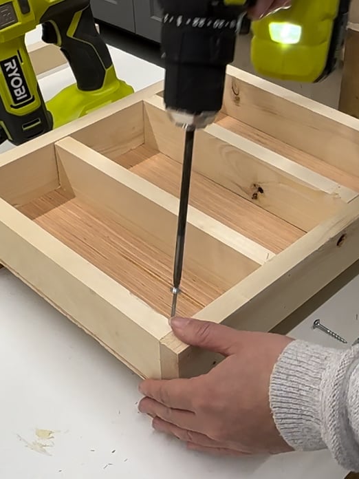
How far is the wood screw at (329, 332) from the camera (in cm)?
69.0
